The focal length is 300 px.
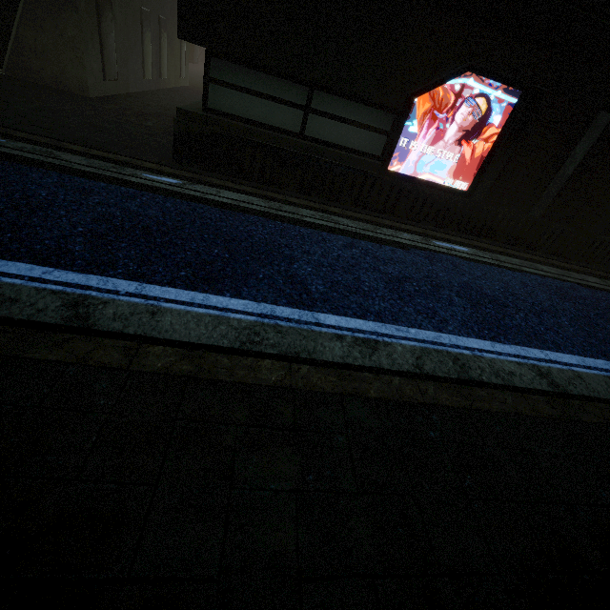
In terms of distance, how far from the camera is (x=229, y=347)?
9.08 ft

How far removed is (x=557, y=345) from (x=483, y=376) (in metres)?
1.86

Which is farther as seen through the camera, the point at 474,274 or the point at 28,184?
the point at 474,274

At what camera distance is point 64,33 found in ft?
26.9

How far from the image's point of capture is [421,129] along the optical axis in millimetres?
6164

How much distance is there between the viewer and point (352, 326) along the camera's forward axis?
3443mm

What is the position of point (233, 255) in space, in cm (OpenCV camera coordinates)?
(-93, -65, 401)

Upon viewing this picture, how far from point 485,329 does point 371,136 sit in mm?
4687

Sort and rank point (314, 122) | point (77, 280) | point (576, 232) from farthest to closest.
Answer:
point (576, 232) > point (314, 122) > point (77, 280)

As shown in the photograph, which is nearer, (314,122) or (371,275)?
(371,275)

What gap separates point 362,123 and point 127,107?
7.62m

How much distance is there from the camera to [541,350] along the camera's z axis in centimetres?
411

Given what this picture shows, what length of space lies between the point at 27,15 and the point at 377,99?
9.61m

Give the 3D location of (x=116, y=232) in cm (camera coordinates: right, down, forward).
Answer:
(-231, -90, 375)

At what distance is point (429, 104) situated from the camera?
591 centimetres

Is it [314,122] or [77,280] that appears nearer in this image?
[77,280]

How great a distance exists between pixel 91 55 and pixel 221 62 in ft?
20.6

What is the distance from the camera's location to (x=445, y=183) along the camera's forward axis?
6848 mm

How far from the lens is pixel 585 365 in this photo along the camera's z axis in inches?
161

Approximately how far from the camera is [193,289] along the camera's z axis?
325 cm

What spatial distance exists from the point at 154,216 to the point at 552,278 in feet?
26.1

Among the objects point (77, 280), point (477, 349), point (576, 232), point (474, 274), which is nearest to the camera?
point (77, 280)

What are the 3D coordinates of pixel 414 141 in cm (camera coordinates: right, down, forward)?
(225, -337, 629)
